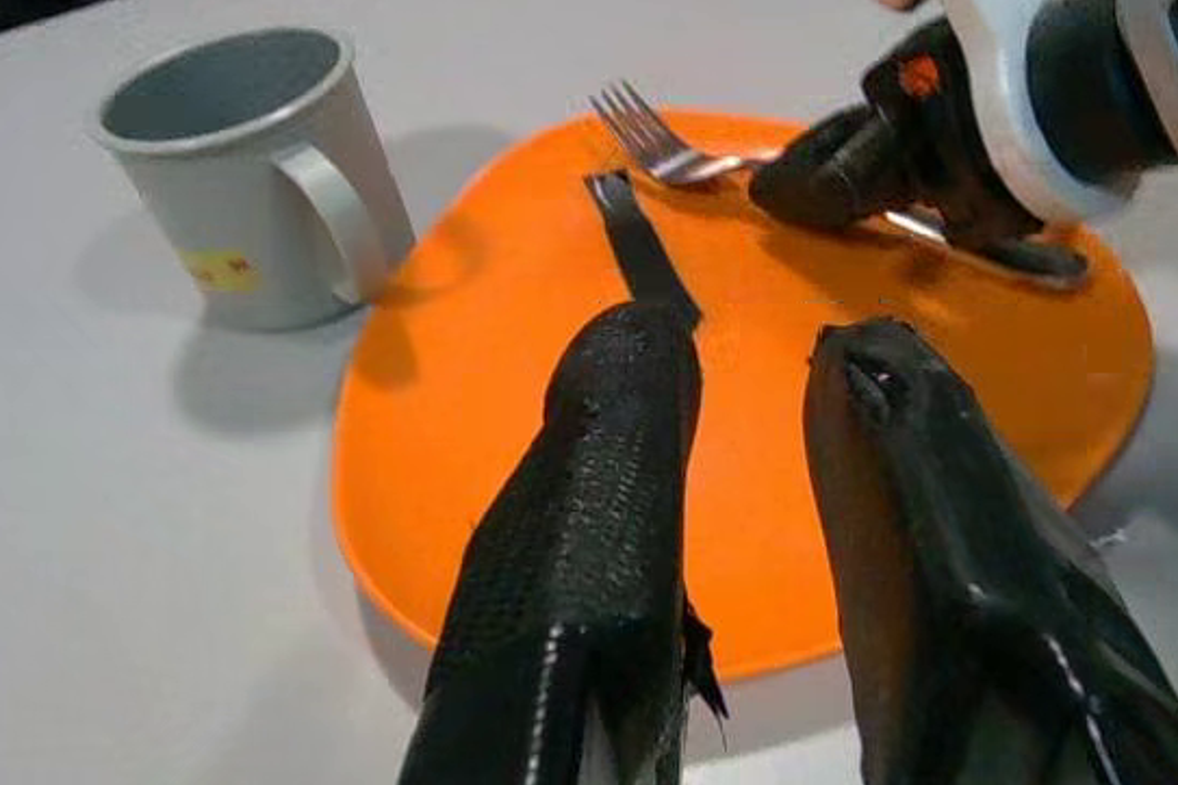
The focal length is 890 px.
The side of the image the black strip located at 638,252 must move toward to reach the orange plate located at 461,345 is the left.
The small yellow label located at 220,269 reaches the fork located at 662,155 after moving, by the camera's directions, 14 centimeters to the right, 4 centimeters up and 5 centimeters forward.
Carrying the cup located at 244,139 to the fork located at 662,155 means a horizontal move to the right in the frame.
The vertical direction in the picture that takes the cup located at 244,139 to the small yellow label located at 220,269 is down.
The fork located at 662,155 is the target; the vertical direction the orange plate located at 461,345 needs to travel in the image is up.
